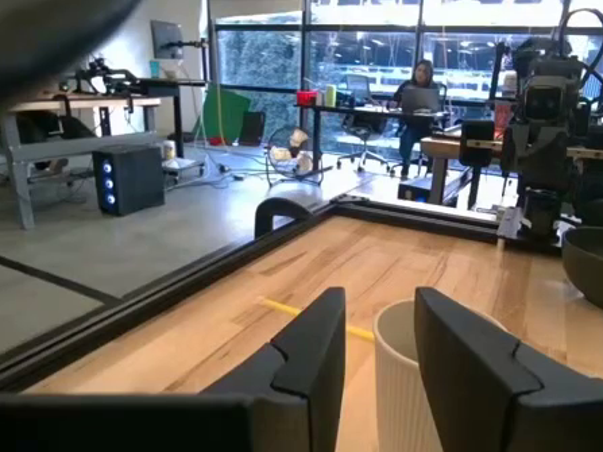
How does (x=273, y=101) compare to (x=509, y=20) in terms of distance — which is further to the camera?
(x=273, y=101)

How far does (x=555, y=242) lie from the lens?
0.674 metres

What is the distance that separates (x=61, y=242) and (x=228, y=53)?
3272 mm

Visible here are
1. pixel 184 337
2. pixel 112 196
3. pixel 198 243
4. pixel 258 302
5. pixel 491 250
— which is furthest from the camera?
pixel 112 196

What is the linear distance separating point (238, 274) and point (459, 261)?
0.327 metres

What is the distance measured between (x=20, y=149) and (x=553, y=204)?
11.686ft

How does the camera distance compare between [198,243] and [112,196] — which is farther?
[112,196]

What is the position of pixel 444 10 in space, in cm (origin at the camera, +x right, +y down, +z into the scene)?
(143.0, -215.6, 426.2)

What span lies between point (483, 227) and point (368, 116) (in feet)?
13.048

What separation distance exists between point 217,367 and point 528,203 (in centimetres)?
54.9

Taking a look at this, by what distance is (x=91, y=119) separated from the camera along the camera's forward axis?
4015 mm

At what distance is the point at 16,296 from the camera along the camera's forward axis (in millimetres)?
2412

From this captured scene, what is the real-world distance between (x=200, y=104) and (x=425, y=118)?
282.8cm

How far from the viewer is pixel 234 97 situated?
5354 mm

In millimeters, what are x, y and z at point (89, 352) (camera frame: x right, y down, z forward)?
(-195, 118, 420)

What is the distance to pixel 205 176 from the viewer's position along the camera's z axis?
5060 millimetres

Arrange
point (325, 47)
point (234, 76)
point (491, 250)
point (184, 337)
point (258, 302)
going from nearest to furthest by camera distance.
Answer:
1. point (184, 337)
2. point (258, 302)
3. point (491, 250)
4. point (325, 47)
5. point (234, 76)

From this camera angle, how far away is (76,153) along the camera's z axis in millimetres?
3527

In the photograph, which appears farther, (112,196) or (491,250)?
(112,196)

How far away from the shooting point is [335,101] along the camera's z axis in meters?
4.784

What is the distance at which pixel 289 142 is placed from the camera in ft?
17.100

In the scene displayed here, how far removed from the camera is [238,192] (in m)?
4.494

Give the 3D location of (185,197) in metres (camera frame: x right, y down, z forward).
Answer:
(-1.092, -0.268, 4.291)
